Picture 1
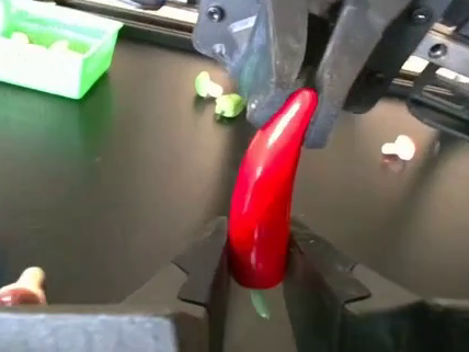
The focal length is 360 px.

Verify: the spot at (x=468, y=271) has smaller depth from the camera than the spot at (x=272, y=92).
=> nope
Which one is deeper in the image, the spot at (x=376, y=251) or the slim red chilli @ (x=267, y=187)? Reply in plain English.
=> The spot at (x=376, y=251) lies farther out.
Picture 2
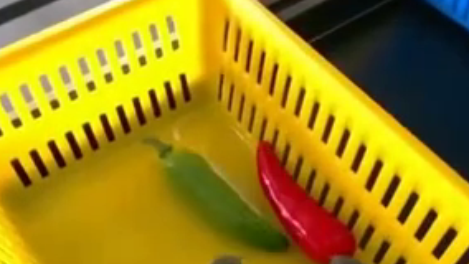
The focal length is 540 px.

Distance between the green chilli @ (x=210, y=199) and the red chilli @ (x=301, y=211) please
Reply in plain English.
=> roughly 33 millimetres
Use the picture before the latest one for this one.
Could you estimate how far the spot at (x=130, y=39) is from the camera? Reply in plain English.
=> Roughly 529 millimetres from the viewpoint.
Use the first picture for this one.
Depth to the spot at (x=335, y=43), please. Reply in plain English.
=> The camera is 88 millimetres from the spot at (x=335, y=43).
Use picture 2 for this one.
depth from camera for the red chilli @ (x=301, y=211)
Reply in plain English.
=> The depth is 179 millimetres.
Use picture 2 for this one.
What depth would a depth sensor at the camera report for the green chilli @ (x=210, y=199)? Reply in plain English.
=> Its depth is about 190 millimetres.
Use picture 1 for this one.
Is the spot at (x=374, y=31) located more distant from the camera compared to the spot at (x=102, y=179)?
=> nope
